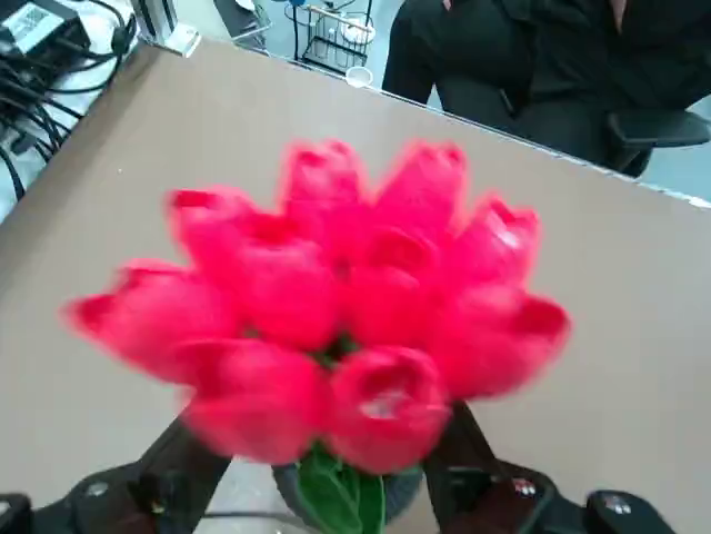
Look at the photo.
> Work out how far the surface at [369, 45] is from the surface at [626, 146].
115.6 centimetres
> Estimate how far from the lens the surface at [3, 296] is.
43.6 centimetres
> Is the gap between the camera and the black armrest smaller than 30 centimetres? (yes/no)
no
